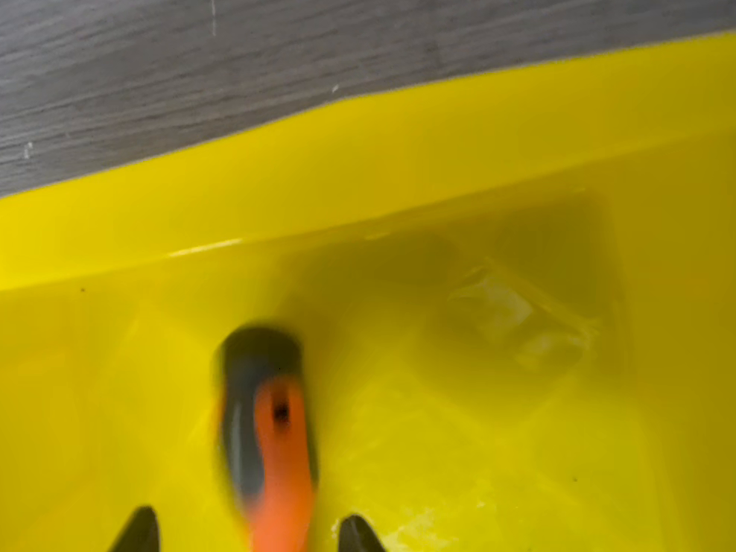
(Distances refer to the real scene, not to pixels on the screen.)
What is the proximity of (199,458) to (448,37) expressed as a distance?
13.3 centimetres

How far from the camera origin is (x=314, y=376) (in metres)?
0.146

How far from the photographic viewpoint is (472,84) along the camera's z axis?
0.216 feet

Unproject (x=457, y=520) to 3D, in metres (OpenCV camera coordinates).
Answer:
(0.021, 0.060, 0.145)

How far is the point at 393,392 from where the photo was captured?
14.4cm

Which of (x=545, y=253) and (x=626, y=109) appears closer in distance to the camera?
(x=626, y=109)

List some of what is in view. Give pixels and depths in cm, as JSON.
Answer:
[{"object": "bin", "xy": [416, 143], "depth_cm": 6.8}, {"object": "screwdriver", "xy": [281, 499], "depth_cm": 13.0}]

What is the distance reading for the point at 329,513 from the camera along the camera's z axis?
15.0 cm

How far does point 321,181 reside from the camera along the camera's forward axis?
0.229 feet

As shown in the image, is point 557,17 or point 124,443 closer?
point 557,17

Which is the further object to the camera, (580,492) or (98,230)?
(580,492)

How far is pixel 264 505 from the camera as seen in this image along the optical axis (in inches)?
5.10

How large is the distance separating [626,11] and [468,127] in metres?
0.086

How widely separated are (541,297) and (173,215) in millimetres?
95

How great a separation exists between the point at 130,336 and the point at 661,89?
0.463 ft

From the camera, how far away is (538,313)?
0.447ft

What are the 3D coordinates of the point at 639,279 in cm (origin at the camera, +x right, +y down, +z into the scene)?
(6.0, 0.0, 13.3)

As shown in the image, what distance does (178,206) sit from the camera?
0.239ft
